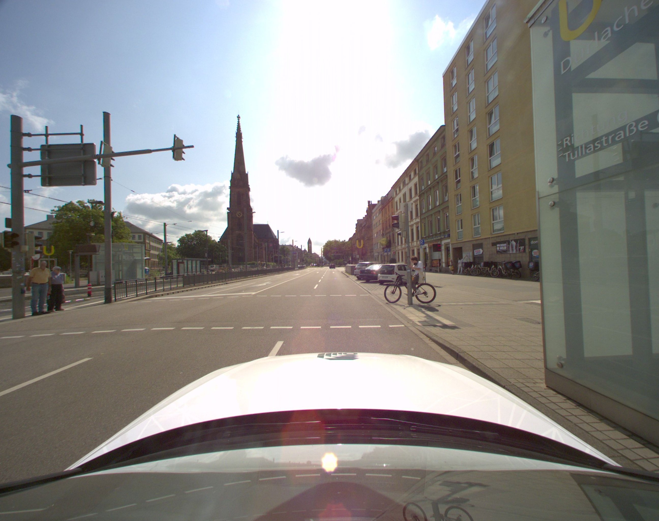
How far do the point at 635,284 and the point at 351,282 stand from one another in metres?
18.3

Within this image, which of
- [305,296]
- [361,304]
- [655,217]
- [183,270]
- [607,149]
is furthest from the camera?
[183,270]

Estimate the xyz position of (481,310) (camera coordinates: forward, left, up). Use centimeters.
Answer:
(729, -436, -152)

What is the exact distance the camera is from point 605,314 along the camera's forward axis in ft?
7.07

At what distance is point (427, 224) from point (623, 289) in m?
35.2

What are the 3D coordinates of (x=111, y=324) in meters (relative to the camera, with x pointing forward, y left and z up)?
(6.63, 5.99, -1.73)

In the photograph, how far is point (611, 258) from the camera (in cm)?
209

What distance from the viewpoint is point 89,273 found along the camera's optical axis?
79.7 ft

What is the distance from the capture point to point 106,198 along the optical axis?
11805mm

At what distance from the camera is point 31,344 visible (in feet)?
16.7

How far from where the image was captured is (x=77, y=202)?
66.0m

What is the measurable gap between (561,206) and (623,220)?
0.55 m

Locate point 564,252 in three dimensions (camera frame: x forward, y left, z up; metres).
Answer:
(2.51, -2.35, 0.07)

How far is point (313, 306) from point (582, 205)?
7.37 m

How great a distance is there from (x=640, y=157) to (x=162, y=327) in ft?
26.2

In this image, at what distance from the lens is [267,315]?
7.20m

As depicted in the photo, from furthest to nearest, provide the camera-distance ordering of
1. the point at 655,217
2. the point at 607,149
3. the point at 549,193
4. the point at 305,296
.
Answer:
1. the point at 305,296
2. the point at 549,193
3. the point at 607,149
4. the point at 655,217

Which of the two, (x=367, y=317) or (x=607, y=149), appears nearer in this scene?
(x=607, y=149)

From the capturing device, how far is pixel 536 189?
109 inches

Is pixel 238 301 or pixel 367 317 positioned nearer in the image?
pixel 367 317

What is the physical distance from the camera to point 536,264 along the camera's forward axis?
9.29 feet

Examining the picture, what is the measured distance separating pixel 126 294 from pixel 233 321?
404 inches

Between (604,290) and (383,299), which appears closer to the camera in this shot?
(604,290)
